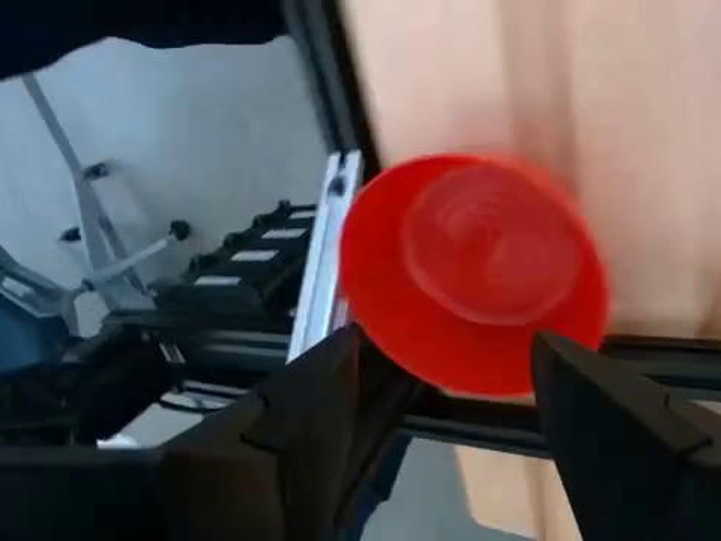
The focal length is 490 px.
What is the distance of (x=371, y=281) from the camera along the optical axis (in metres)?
0.243

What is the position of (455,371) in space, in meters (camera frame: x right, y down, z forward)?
(0.047, 0.050, 0.237)

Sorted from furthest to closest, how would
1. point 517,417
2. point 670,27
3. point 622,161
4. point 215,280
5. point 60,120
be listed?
point 60,120 > point 215,280 > point 517,417 > point 622,161 > point 670,27

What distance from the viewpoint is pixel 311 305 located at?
245 mm

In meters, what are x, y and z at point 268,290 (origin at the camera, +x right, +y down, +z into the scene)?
(-0.059, 0.013, 0.325)

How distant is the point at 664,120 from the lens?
0.573 ft

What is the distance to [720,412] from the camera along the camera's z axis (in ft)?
0.705

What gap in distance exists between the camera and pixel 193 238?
135.5 cm

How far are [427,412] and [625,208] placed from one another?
0.166 metres

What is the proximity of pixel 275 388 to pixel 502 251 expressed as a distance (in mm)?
180

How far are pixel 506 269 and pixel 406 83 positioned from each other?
0.100m

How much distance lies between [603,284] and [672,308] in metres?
0.044

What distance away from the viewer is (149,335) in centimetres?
37.7

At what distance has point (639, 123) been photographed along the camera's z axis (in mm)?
179

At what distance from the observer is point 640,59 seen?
169mm

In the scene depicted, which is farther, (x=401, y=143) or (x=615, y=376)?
(x=401, y=143)

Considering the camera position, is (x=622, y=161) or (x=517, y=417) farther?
(x=517, y=417)
